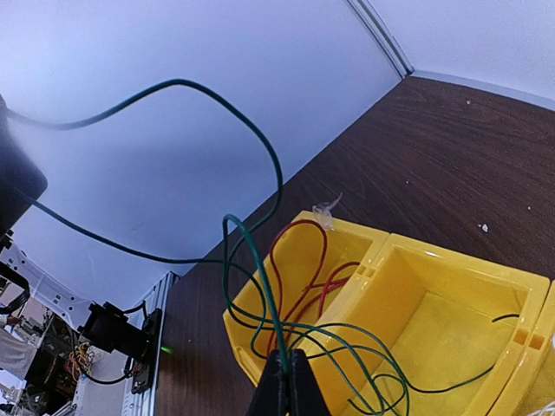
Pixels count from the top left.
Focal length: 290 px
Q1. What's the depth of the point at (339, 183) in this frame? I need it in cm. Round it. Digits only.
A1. 44

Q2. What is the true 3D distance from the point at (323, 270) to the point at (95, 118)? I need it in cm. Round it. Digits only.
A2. 52

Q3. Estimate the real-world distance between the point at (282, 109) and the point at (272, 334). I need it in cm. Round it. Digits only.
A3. 42

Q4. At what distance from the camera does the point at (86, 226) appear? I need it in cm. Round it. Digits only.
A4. 59

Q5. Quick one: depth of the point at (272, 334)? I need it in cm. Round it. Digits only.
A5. 30

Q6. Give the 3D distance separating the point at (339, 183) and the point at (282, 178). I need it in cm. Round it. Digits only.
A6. 18

